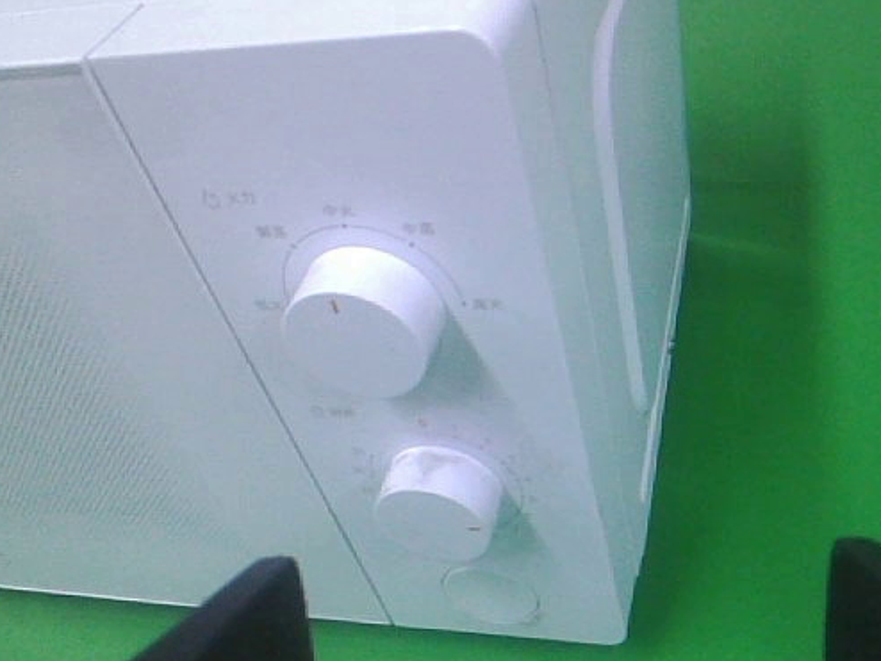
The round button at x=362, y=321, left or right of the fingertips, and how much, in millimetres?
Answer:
About 42 millimetres to the left, I think.
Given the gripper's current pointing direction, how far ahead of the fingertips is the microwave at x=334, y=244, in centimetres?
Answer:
Roughly 10.8 centimetres.
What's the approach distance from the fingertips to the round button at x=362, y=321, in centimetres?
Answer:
I'd say 9.8 centimetres.
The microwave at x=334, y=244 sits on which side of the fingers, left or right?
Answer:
Pretty sure it's left.
